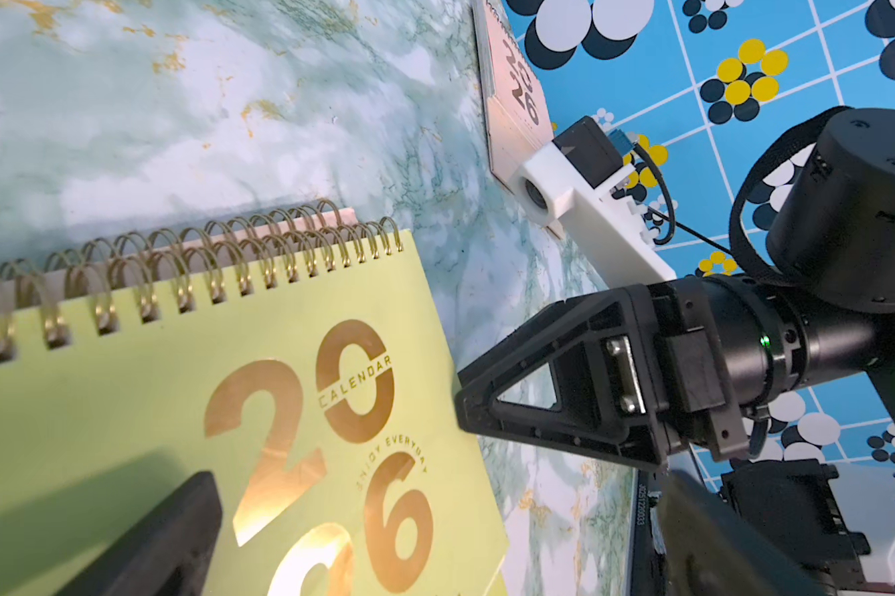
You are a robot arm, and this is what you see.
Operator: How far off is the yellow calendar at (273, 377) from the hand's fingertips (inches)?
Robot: 2.2in
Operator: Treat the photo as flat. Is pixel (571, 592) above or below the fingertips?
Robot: below
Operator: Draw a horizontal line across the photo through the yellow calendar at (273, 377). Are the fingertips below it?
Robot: yes
